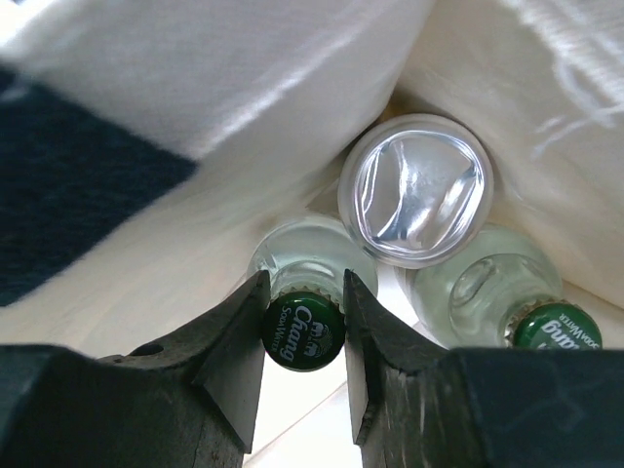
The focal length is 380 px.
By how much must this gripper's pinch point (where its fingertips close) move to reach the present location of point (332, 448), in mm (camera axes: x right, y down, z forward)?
(14, 120, 94)

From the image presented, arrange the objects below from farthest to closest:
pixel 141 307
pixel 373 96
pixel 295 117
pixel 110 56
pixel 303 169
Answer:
1. pixel 141 307
2. pixel 303 169
3. pixel 373 96
4. pixel 295 117
5. pixel 110 56

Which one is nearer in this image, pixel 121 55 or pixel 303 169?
pixel 121 55

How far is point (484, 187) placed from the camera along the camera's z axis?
0.130 meters

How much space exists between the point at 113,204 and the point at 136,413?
3.0cm

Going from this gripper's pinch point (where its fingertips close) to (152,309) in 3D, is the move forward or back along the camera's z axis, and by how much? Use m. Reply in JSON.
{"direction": "forward", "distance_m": 0.027}

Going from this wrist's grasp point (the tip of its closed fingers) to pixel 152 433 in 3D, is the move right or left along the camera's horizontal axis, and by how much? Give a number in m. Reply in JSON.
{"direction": "left", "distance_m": 0.020}

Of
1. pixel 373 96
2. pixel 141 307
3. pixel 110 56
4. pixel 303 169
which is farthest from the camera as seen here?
pixel 141 307

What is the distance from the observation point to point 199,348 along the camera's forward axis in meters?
0.075

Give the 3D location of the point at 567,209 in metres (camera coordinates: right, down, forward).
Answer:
(0.073, -0.007, 0.111)

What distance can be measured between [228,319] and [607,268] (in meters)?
0.123

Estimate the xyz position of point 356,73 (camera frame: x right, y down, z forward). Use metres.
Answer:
(0.006, -0.027, 0.064)

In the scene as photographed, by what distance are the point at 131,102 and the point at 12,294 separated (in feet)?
0.119

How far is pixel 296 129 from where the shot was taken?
72 mm

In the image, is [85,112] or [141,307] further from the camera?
[141,307]

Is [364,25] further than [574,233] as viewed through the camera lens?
No

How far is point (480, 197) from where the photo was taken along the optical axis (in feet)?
0.428

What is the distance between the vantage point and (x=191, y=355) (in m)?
0.070

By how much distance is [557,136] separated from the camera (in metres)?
0.067

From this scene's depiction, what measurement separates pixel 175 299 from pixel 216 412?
123 mm

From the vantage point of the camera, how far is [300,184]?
0.141m

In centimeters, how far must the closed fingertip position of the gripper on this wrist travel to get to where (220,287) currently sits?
11.0

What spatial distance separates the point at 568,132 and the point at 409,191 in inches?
2.76

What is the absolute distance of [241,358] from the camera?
10.4 cm

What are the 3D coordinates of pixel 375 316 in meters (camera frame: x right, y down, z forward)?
(0.014, 0.021, 0.097)

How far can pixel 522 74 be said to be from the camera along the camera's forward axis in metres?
0.060
